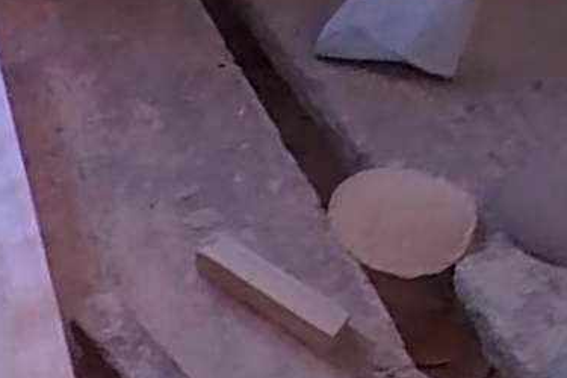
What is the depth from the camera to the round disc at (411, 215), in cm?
57.2
